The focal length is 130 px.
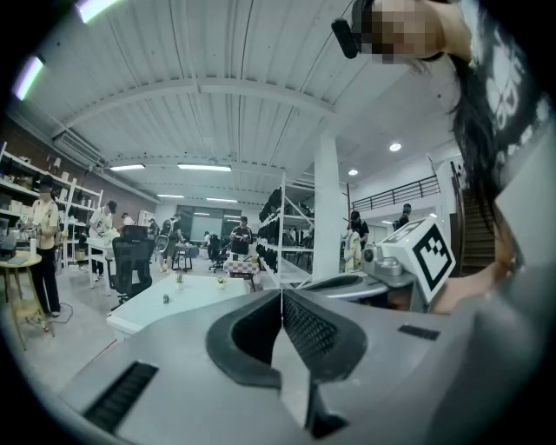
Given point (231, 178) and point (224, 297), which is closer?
point (224, 297)

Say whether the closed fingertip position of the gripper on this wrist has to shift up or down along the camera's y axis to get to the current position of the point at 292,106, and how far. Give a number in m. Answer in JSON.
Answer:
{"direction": "up", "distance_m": 1.688}

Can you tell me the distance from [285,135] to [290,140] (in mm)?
166

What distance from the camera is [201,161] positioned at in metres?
2.765

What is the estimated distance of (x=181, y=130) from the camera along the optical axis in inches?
69.51

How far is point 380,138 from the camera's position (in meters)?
1.709

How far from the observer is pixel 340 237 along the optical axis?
152.2 centimetres

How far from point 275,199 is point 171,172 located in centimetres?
382.9

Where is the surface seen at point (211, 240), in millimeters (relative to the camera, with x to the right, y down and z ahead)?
(-2131, 532, 3847)

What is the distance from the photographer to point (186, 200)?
15.081ft

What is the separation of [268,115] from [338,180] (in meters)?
1.413

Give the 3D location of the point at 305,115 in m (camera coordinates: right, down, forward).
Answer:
(0.387, -1.603, 1.592)

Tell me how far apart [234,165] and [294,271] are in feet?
8.791

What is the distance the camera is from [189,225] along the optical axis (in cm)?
453.0

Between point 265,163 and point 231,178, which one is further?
point 231,178

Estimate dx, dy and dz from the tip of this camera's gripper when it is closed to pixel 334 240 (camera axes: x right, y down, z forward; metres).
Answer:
(0.655, 0.151, 1.399)

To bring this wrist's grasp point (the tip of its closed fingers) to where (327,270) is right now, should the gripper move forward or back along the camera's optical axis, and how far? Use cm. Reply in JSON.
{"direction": "forward", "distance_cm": 134.6}

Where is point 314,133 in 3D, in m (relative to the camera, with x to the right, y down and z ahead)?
(0.580, -1.465, 1.843)

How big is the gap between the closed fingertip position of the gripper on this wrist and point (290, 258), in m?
4.458

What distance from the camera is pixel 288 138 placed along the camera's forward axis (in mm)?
2131

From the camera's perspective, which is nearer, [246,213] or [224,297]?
[224,297]

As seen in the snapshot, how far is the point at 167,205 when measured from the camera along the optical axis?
14.438 feet

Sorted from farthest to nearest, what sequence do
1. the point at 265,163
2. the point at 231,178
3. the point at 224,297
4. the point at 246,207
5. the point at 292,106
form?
the point at 246,207 > the point at 231,178 > the point at 265,163 > the point at 292,106 > the point at 224,297

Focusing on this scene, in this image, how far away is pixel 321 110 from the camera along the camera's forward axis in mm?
1299

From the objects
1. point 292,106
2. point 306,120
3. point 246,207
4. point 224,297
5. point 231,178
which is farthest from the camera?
point 246,207

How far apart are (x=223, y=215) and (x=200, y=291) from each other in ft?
14.613

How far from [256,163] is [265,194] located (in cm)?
207.8
